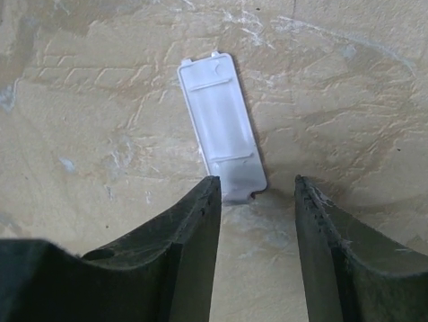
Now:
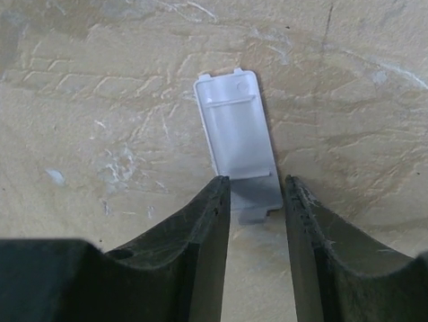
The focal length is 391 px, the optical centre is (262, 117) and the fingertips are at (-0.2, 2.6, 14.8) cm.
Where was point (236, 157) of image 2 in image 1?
[220, 140]
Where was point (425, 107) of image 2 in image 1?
[398, 79]
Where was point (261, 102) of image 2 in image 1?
[239, 83]
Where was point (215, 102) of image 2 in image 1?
[197, 86]
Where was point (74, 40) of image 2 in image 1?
[77, 36]
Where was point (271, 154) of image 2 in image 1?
[251, 135]
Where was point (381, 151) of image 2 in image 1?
[359, 128]
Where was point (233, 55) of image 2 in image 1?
[211, 40]
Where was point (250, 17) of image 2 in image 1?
[224, 2]
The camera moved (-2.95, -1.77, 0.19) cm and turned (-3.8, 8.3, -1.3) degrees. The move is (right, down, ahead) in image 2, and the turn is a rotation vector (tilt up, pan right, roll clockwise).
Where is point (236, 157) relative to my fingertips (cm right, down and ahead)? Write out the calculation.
Match in image 1: (220, 140)
Lens distortion: small
Without the rotation = (220, 140) rotated by (3.8, -8.3, 1.3) degrees = (161, 113)
Parallax in x = 161 - 236 = -75 px
Pixels from centre = 161 - 262 = -101 px
Depth = (focal length * move right - pixels from centre * move ahead) / parallax = (391 * (-2.95) - (-101) * 0.19) / (-75) = (-1153.45 - (-19.19)) / (-75) = -1134.26 / (-75) = 15.1 cm
Right of the camera = (x - centre x) * depth / focal length = (236 - 262) * 15.1 / 391 = -1.0 cm
Down from the camera = (y - centre y) * depth / focal length = (157 - 117) * 15.1 / 391 = 1.5 cm
Offset = (right, down, depth) - fingertips = (-1.0, 1.5, 15.1) - (-0.2, 2.6, 14.8) = (-0.8, -1.1, 0.3) cm
Between the fingers? maybe
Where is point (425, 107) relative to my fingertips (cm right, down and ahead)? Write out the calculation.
Match in image 1: (398, 79)
Lens distortion: small
Without the rotation = (398, 79) rotated by (3.8, -8.3, 1.3) degrees = (339, 57)
Parallax in x = 339 - 425 = -86 px
Pixels from centre = 339 - 262 = 77 px
Depth = (focal length * move right - pixels from centre * move ahead) / parallax = (391 * (-2.95) - 77 * 0.19) / (-86) = (-1153.45 - 14.63) / (-86) = -1168.08 / (-86) = 13.6 cm
Right of the camera = (x - centre x) * depth / focal length = (425 - 262) * 13.6 / 391 = 5.7 cm
Down from the camera = (y - centre y) * depth / focal length = (107 - 117) * 13.6 / 391 = -0.3 cm
Offset = (right, down, depth) - fingertips = (5.7, -0.3, 13.6) - (-0.2, 2.6, 14.8) = (5.9, -2.9, -1.2) cm
Between the fingers? no
